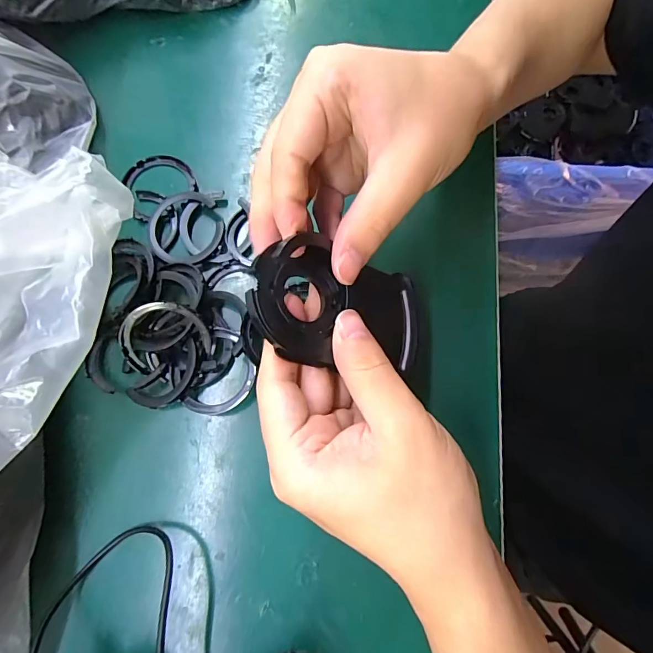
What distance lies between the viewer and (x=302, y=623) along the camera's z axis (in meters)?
0.23

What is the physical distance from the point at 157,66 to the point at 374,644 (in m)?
0.41

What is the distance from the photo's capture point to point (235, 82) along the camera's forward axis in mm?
311

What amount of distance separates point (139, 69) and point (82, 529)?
12.56 inches

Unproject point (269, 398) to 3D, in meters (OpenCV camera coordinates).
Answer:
(-0.023, 0.029, 0.169)

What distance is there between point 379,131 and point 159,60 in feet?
0.79

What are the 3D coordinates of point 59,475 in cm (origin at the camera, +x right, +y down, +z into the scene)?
(-15.8, 8.8, 24.7)

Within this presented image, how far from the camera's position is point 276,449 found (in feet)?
0.54

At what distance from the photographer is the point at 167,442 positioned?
248 millimetres

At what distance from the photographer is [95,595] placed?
0.25 meters

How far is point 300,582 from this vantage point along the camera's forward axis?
230 mm

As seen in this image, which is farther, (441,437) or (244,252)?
(244,252)

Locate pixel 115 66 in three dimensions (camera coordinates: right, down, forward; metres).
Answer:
(-0.158, -0.195, 0.312)

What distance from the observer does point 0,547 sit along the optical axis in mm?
202

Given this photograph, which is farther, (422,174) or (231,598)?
(231,598)

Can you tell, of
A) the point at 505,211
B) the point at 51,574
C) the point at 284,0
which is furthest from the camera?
the point at 505,211

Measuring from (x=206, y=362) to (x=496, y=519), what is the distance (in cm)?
18.9

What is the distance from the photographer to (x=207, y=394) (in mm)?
260

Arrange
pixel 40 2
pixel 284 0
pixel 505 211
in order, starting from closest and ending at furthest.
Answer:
1. pixel 40 2
2. pixel 284 0
3. pixel 505 211

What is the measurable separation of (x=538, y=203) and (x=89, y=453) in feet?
2.35

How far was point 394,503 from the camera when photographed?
15.0 cm

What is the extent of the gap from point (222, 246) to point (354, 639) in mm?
241

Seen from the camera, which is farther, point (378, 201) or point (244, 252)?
point (244, 252)
